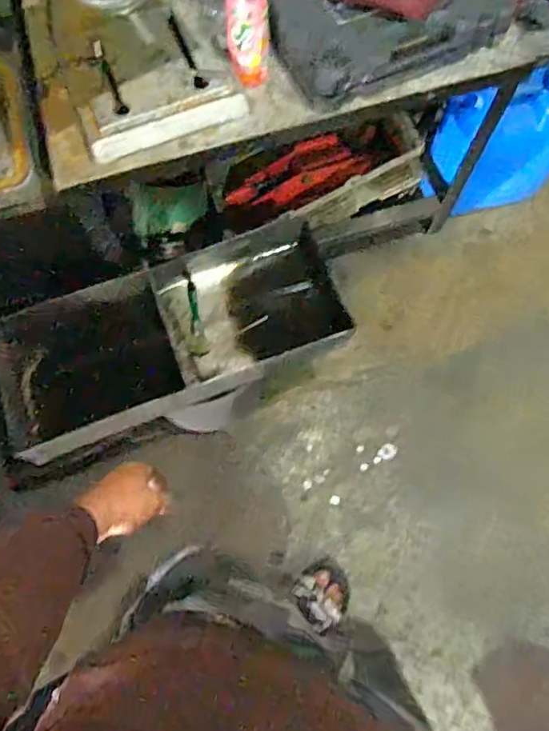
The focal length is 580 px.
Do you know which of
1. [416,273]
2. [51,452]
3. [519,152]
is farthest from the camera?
[416,273]

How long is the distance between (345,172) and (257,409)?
586mm

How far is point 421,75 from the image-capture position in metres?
0.89

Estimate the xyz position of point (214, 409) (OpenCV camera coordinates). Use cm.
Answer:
(-14.4, 9.0, 137.0)

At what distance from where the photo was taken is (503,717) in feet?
4.24

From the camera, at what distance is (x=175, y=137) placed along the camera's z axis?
0.86 meters

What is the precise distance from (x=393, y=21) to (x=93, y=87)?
47.4 centimetres

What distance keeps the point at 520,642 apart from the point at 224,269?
101.7 cm

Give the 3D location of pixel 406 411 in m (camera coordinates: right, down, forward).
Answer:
(0.316, 0.098, 1.434)

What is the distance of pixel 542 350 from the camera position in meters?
1.49

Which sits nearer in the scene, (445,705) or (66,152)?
(66,152)

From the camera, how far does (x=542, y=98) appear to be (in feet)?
3.83

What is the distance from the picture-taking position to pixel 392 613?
50.96 inches

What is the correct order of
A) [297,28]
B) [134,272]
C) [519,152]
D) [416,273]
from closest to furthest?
[297,28]
[134,272]
[519,152]
[416,273]

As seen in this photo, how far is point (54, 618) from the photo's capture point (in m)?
1.23

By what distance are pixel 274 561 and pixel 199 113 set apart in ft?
3.12

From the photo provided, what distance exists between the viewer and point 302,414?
4.544 feet

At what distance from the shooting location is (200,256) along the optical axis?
119.4cm

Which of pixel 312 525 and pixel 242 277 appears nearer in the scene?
pixel 242 277

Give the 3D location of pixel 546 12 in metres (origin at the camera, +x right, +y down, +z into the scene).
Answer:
(0.585, -0.767, 1.168)

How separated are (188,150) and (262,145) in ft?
1.33

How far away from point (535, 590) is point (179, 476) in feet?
2.71
